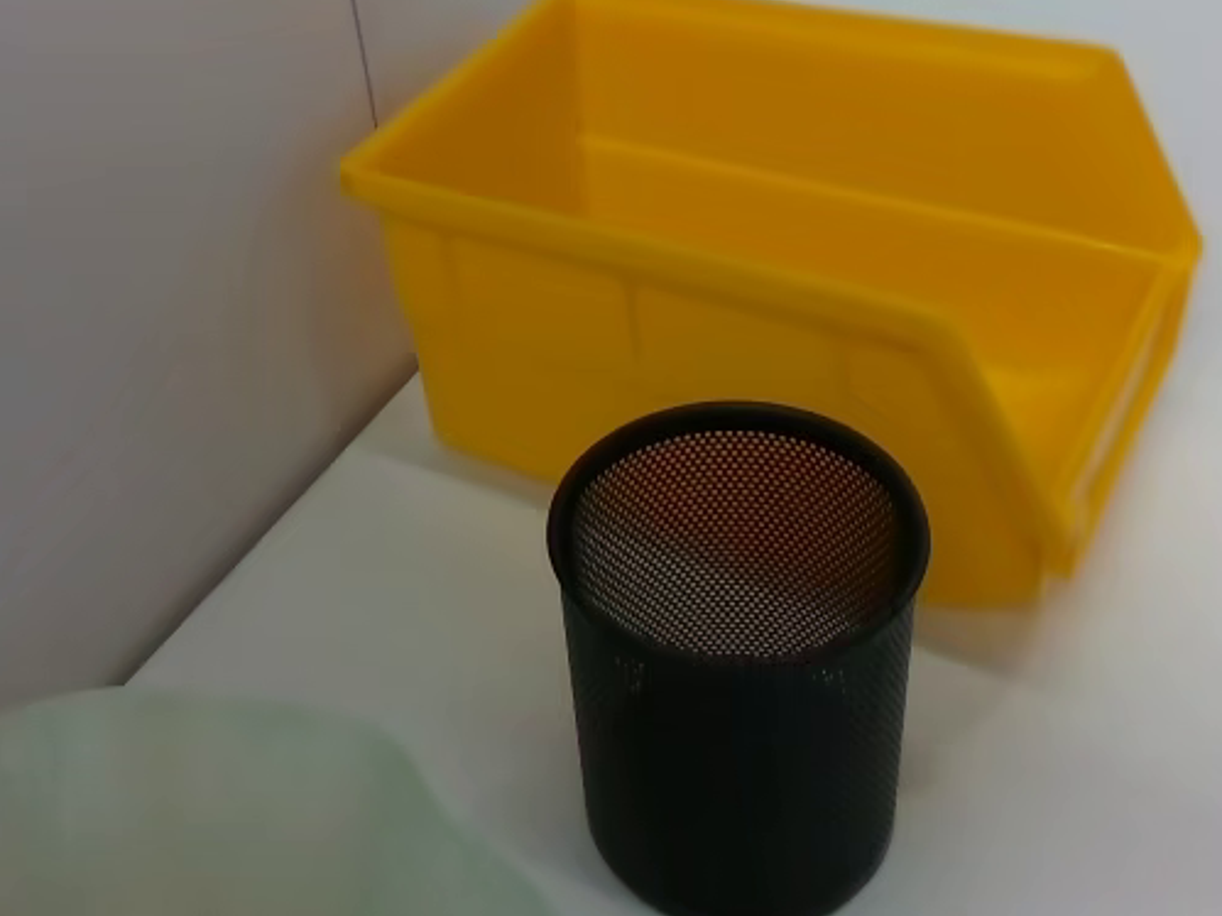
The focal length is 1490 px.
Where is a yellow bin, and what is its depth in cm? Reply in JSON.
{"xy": [907, 231], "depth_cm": 49.7}
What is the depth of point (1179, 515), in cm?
45.6
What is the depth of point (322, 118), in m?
0.479
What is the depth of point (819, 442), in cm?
35.9
